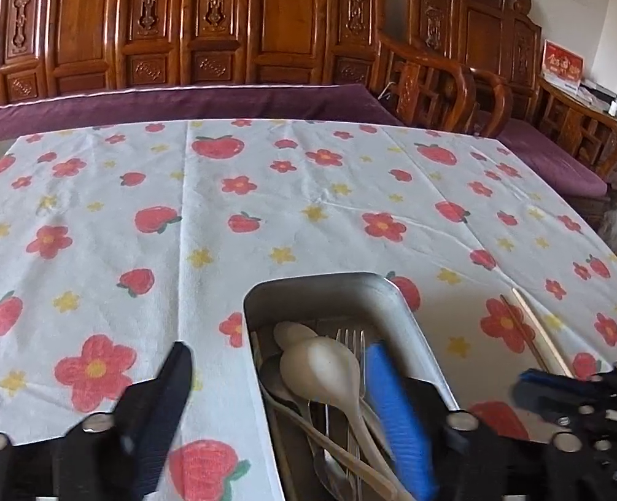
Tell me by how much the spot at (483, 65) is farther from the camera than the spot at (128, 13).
Roughly 352 mm

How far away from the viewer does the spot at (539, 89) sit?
Roughly 1349 mm

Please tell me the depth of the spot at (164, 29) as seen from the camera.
Roughly 1014 mm

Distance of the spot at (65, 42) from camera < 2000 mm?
Yes

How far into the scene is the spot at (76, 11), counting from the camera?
Roughly 895 mm

